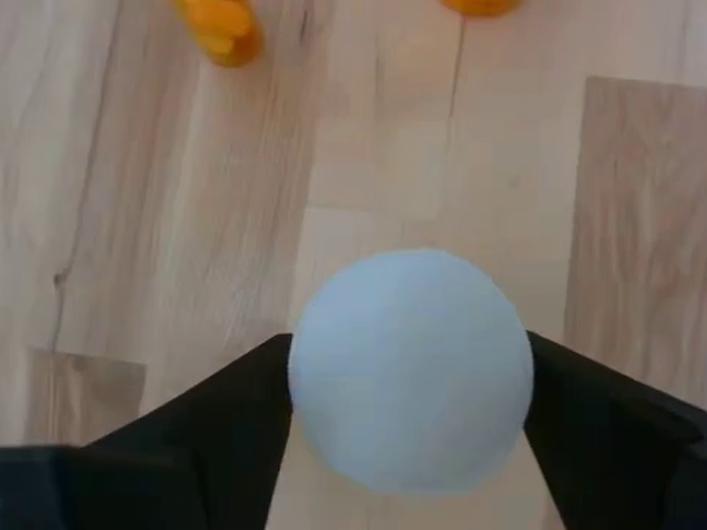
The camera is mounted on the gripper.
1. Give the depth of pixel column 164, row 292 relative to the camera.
~6.4 inches
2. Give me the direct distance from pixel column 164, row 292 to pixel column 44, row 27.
~4.3 inches
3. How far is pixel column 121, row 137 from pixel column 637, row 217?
~7.1 inches
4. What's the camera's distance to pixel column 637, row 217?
~6.3 inches
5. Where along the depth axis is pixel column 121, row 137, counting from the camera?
~6.6 inches
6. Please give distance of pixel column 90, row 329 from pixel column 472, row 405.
~5.3 inches
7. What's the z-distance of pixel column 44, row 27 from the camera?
~6.9 inches
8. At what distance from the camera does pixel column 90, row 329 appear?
~6.4 inches
